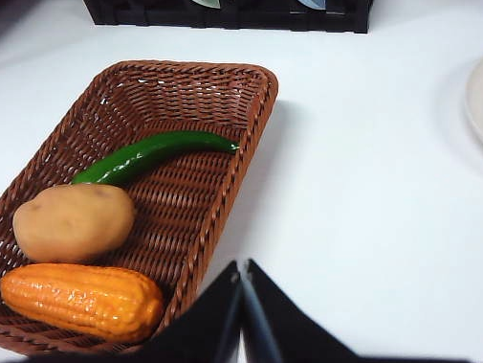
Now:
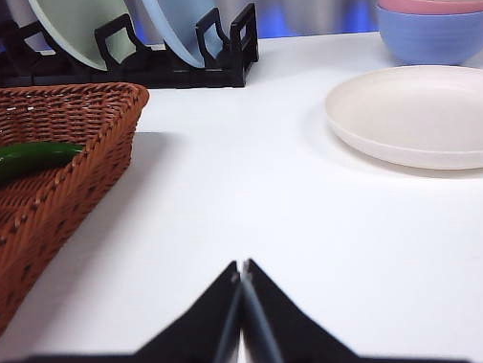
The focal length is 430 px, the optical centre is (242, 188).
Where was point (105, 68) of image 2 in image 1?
[218, 6]
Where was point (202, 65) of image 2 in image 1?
[322, 8]
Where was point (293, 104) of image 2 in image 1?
[424, 68]
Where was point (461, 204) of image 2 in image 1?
out of view
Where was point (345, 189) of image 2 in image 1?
[479, 206]
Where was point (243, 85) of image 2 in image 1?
[366, 30]
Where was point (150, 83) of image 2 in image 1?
[264, 23]
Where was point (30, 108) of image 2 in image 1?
[160, 82]
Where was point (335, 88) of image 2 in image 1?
[479, 63]
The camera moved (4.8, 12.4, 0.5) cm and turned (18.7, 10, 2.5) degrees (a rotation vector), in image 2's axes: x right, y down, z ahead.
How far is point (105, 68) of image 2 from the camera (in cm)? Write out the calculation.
In image 1: (218, 6)
Lens distortion: small
Without the rotation = (218, 6) rotated by (-18.7, -10, -2.5) degrees = (141, 157)
Parallax in y = 157 − 68 = 89 px
Pixels from centre = 157 − 188 = -31 px
Depth = (focal length × move down − pixels from centre × move ahead) ÷ parallax = (430 × 12.4 − (-31) × 0.5) ÷ 89 = (5332 − (-15.5)) ÷ 89 = 5347.5 ÷ 89 = 60.1 cm
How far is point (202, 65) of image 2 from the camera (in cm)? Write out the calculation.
In image 1: (322, 8)
Lens distortion: small
Without the rotation = (322, 8) rotated by (-18.7, -10, -2.5) degrees = (238, 158)
Parallax in y = 158 − 65 = 93 px
Pixels from centre = 158 − 188 = -30 px
Depth = (focal length × move down − pixels from centre × move ahead) ÷ parallax = (430 × 12.4 − (-30) × 0.5) ÷ 93 = (5332 − (-15)) ÷ 93 = 5347 ÷ 93 = 57.5 cm
